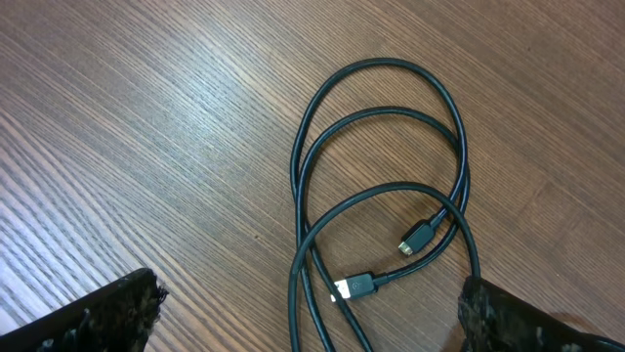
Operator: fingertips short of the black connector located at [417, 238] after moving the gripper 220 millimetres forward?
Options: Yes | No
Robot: No
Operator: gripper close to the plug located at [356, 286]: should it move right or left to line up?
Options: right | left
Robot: right
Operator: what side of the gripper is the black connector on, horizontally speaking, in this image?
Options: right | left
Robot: right
